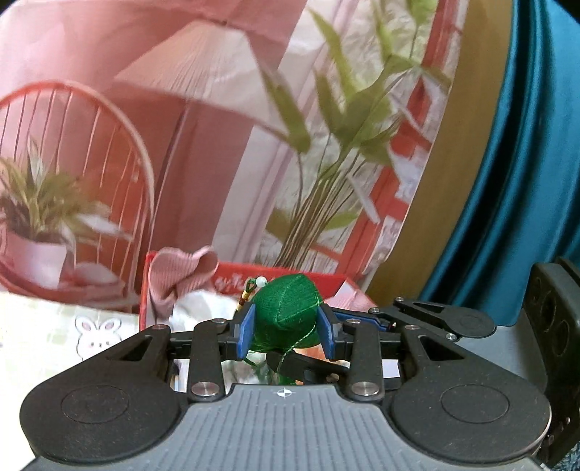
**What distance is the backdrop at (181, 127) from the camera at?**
13.0 inches

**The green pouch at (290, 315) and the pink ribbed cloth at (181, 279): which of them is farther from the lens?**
the pink ribbed cloth

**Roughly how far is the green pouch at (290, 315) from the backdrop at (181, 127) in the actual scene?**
12.3 inches

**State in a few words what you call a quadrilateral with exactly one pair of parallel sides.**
a trapezoid (trapezium in British English)

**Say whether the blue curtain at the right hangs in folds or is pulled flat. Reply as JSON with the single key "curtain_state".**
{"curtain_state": "hanging in folds"}

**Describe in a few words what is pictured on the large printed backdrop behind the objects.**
a room with plants and a chair

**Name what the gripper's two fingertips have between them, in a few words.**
a green fabric item

